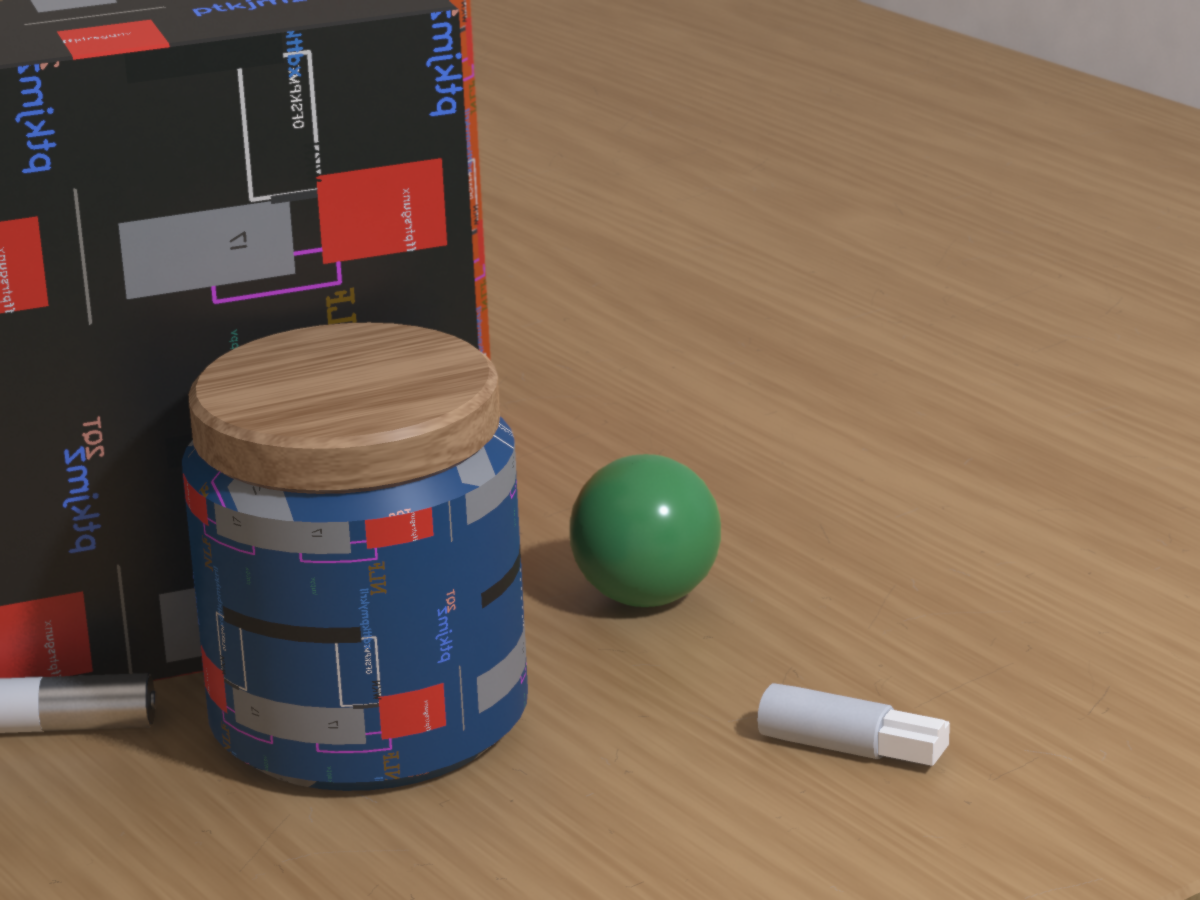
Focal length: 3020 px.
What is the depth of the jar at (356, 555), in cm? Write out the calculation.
Physical span ~ 12.2 cm
Edges: (336, 324), (378, 788)
Span in pixels = sqrt((378 - 336)**2 + (788 - 324)**2) = 466 px
Depth = focal length * physical span / span in pixels = 3020 * 12.2 / 466 = 79.1 cm
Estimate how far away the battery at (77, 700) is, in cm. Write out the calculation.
Physical span ~ 1.4 cm
Edges: (77, 676), (79, 729)
Span in pixels = sqrt((79 - 77)**2 + (729 - 676)**2) = 53 px
Depth = focal length * physical span / span in pixels = 3020 * 1.4 / 53 = 79.8 cm
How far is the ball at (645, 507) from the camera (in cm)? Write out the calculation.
Physical span ~ 4.2 cm
Edges: (645, 454), (645, 606)
Span in pixels = 606 - 454 = 152 px
Depth = focal length * physical span / span in pixels = 3020 * 4.2 / 152 = 83.4 cm
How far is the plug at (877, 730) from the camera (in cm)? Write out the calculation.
Physical span ~ 4.9 cm
Edges: (759, 707), (947, 744)
Span in pixels = sqrt((947 - 759)**2 + (744 - 707)**2) = 192 px
Depth = focal length * physical span / span in pixels = 3020 * 4.9 / 192 = 77.1 cm
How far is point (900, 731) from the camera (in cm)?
76.5
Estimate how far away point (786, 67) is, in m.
1.31
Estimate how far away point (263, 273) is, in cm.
78.8
